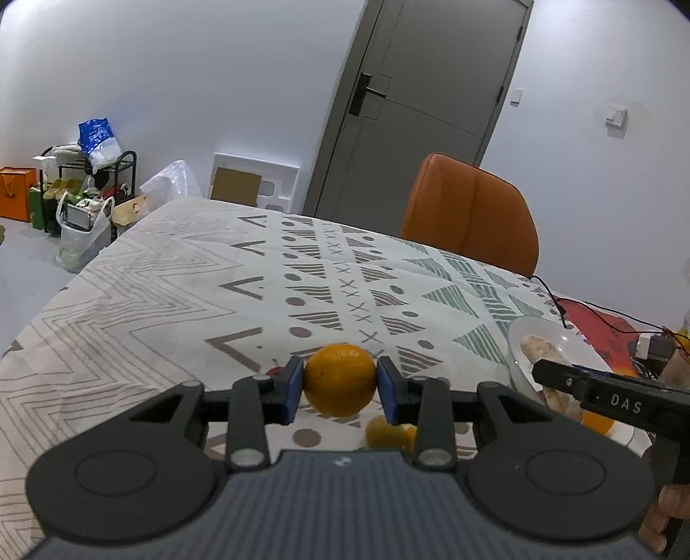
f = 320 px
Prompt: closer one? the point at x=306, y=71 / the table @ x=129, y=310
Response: the table @ x=129, y=310

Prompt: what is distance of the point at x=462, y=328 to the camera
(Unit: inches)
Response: Somewhere near 13.7 in.

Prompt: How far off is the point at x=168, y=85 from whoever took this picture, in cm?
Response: 122.2 cm from the camera.

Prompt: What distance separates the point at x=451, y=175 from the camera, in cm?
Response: Roughly 74.8 cm from the viewpoint.

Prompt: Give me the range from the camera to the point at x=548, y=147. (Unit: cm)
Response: Around 111.4 cm.

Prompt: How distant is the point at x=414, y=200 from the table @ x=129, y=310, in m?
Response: 0.612 m

